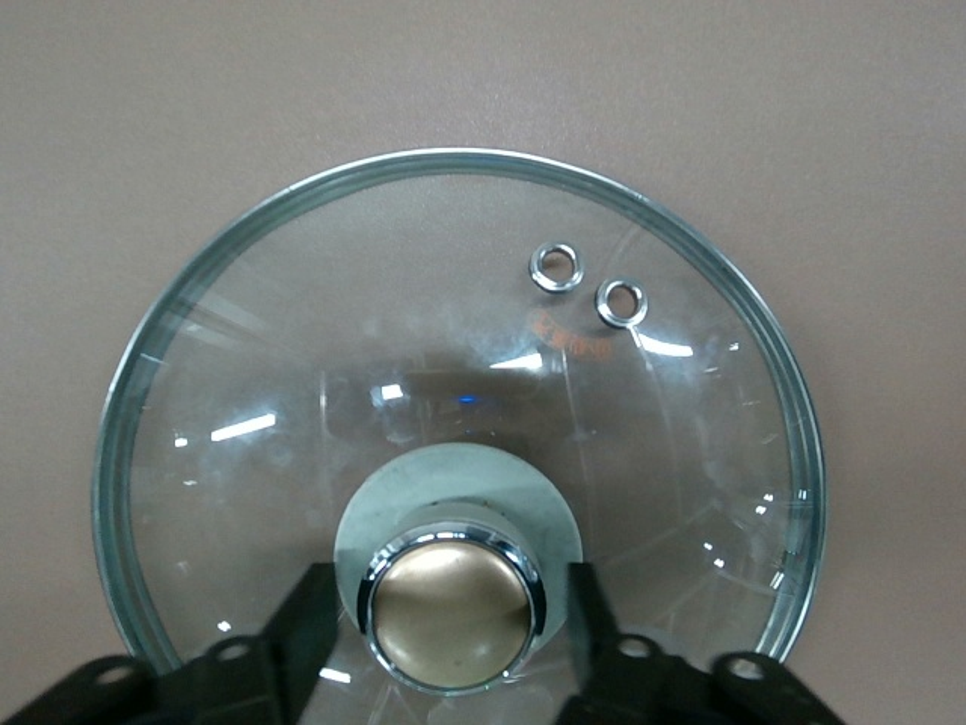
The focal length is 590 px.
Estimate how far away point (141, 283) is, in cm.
18.6
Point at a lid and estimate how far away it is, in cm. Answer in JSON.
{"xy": [474, 363], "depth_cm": 20.2}
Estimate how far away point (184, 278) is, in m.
0.187
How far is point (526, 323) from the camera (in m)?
0.200
